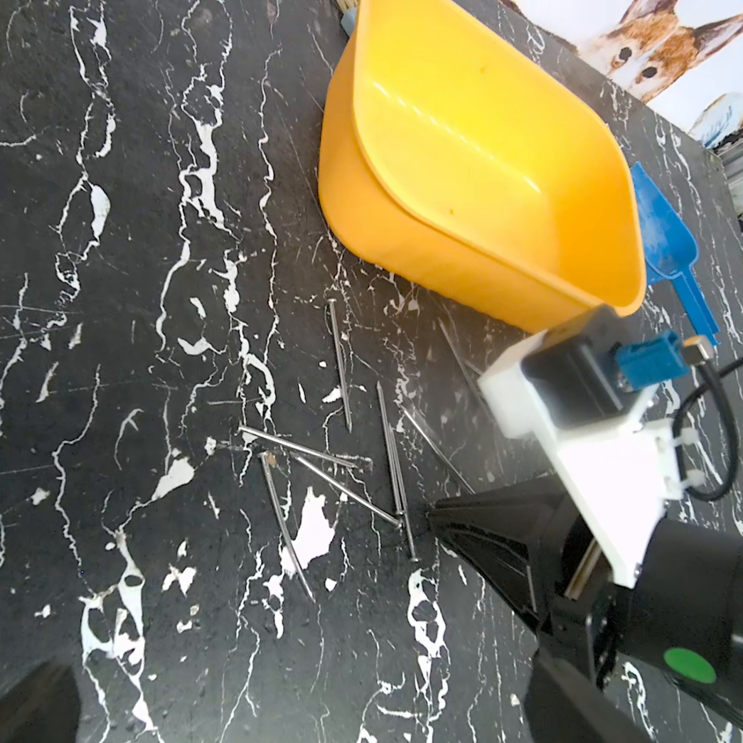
### Along the gripper's forward direction, how far do the fingertips have left to the box at column 479, row 162? In mm, please. Reply in plain English.
It's 356 millimetres.

### How should I move, left or right, to get my gripper in line with the box at column 479, row 162? Reply in plain English.
It's right for the box at column 479, row 162.

